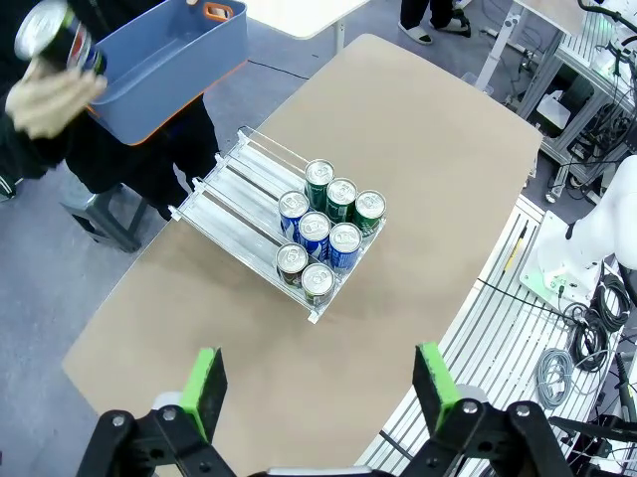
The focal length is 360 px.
<question>How wide is the blue can near (345, 238), so I know how far to open the claw in cm?</question>
<answer>4.7 cm</answer>
<question>Which is the far one, the rack near (231, 208) or the blue can near (345, 238)?</question>
<answer>the rack</answer>
<question>dist the blue can near (345, 238) to the rack near (231, 208) in cm?</question>
<answer>29.0 cm</answer>
